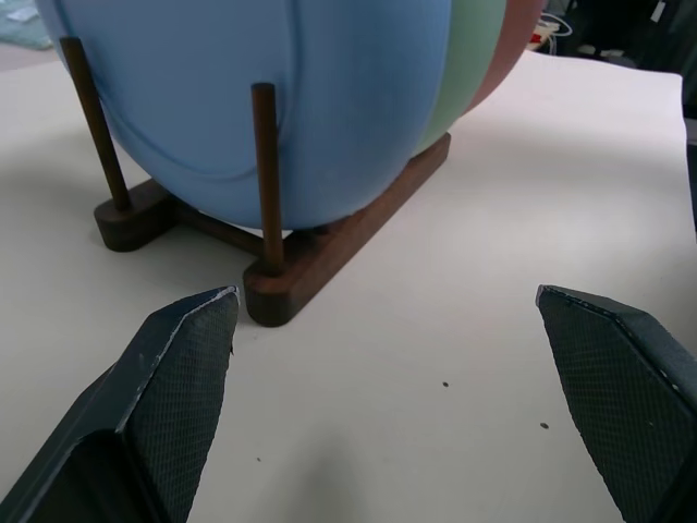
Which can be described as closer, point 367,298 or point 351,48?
point 351,48

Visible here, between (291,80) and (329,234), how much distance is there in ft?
0.28

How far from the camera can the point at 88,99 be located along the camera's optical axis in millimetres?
182

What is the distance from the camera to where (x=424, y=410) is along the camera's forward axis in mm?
157

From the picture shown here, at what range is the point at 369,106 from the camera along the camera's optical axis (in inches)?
5.22

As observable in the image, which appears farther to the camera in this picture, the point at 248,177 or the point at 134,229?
the point at 134,229

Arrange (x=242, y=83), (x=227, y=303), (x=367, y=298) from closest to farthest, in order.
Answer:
(x=227, y=303), (x=242, y=83), (x=367, y=298)

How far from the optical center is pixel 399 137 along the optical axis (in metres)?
0.14

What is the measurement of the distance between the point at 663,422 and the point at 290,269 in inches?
5.64

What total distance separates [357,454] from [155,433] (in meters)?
0.10

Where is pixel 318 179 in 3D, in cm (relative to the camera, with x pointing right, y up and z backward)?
(-1.0, 3.0, -15.5)

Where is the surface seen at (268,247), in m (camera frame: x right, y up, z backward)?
(-0.032, 0.005, -0.174)

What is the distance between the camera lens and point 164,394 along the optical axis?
0.07m

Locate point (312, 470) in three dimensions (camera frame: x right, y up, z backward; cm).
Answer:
(-1.1, -6.7, -13.7)

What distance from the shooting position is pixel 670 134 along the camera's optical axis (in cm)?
40.0

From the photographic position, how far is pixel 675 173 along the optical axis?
0.34 metres

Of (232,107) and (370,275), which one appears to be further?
(370,275)

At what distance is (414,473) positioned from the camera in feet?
0.45

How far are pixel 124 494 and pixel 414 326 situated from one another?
0.14 m

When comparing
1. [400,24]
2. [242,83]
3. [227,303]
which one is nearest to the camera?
[227,303]

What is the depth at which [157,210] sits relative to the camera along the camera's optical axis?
8.69 inches

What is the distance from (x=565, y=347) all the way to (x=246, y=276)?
0.423 feet
